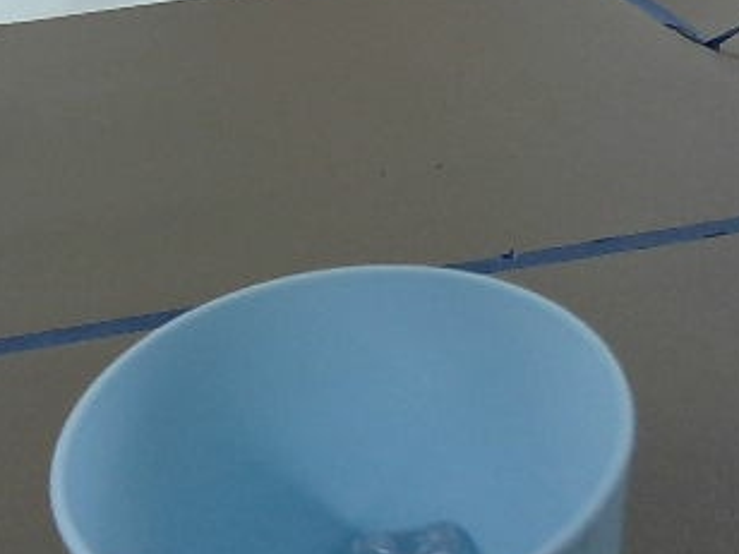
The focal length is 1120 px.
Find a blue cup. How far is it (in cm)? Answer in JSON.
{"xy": [313, 418], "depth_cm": 18.7}
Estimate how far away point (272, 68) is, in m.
0.562
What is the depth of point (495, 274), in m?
0.348
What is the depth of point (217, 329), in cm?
17.7
